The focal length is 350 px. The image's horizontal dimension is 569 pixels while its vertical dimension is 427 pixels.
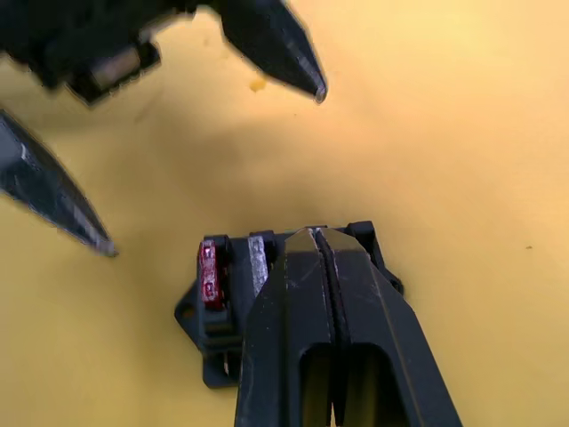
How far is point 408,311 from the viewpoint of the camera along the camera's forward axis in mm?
64

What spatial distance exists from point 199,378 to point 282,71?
0.359 ft

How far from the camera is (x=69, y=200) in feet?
0.293

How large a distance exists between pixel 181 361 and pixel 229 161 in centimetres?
8.7

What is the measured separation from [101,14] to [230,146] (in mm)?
73

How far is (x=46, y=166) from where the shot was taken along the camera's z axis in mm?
89

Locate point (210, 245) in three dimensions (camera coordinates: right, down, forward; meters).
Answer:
(-0.025, 0.011, 0.118)

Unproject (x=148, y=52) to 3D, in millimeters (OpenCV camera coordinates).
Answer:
(-52, -61, 132)

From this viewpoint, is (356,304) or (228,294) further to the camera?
(228,294)

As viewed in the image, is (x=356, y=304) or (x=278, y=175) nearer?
(x=356, y=304)

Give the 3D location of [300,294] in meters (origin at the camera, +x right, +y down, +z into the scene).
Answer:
(0.003, 0.015, 0.064)

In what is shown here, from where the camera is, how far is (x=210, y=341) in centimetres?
10.9

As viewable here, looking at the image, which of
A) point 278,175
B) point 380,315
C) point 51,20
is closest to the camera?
point 380,315

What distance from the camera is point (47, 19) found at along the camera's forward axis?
0.102 metres

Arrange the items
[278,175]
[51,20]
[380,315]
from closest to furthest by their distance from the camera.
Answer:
[380,315], [51,20], [278,175]

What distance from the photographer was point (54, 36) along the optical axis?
0.105 m

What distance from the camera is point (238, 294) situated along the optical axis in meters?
0.116

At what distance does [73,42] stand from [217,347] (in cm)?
10.8

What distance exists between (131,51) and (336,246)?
105 mm

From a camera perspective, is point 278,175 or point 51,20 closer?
point 51,20

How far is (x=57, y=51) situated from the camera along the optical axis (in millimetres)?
108

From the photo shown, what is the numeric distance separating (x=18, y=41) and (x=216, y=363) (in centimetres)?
11.7

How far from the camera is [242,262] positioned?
12.3 centimetres
